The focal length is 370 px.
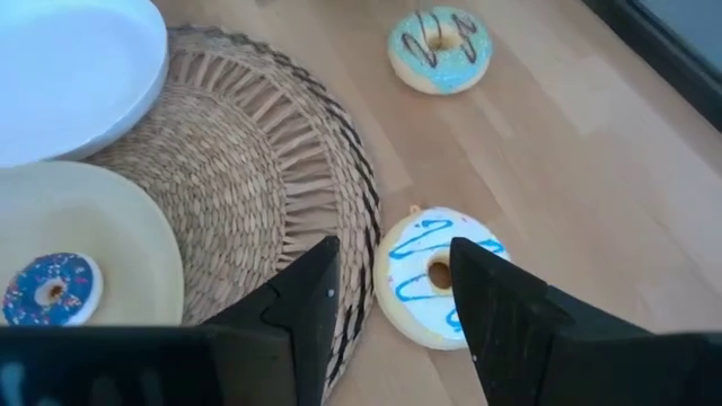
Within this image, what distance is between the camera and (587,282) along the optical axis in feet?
0.787

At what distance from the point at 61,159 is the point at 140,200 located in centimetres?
8.3

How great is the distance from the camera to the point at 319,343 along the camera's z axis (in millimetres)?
83

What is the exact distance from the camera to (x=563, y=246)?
0.250m

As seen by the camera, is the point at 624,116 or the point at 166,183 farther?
the point at 624,116

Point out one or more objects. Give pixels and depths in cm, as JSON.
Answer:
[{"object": "cream donut", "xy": [434, 277], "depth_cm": 22.1}]

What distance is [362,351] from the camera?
0.222 meters

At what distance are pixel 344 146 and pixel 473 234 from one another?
0.116 meters

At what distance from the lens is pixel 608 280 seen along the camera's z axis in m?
0.240

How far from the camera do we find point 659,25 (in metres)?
0.316

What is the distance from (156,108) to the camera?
0.959 feet

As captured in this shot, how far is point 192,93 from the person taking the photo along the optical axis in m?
0.299

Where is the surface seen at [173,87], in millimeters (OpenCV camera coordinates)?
(-157, -96, 302)

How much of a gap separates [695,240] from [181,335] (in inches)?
13.00

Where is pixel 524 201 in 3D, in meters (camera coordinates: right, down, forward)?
(0.117, -0.001, 0.263)

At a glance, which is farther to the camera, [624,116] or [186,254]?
[624,116]

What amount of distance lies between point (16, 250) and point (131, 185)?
0.288 feet

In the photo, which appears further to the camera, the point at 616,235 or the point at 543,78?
the point at 543,78
